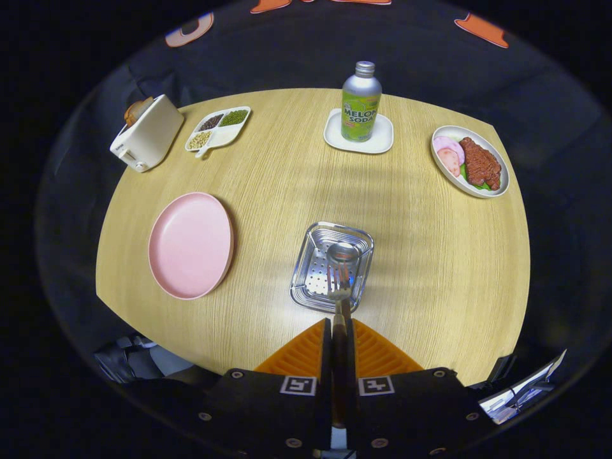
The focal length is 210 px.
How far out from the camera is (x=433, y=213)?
294mm

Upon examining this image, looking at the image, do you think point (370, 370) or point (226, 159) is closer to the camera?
point (370, 370)

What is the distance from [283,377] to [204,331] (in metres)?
0.323

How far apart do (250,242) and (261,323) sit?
0.148 m

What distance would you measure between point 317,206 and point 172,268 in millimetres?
304

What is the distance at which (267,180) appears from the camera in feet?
1.197

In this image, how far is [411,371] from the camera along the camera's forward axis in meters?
0.065

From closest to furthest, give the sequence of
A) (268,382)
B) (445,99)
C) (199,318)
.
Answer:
(268,382) < (199,318) < (445,99)

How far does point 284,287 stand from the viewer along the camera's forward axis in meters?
0.300

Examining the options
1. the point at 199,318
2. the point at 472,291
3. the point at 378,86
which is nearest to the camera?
the point at 378,86

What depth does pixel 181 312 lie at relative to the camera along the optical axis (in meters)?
0.317

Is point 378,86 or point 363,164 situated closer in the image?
point 378,86

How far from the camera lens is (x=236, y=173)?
38.3 cm

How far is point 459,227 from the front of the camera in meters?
0.277

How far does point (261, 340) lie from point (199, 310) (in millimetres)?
129

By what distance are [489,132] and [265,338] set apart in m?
0.736

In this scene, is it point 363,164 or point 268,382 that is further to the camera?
point 363,164

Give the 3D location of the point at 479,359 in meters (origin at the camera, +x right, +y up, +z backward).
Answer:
(0.288, -0.262, -0.194)

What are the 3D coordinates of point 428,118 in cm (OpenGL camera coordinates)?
(27.1, 30.9, -36.1)

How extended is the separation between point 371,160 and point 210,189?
31.3 centimetres

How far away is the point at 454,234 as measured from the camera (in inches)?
10.85

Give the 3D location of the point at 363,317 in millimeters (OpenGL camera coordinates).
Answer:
(78, -143, -264)

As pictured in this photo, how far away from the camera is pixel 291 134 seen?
396 millimetres
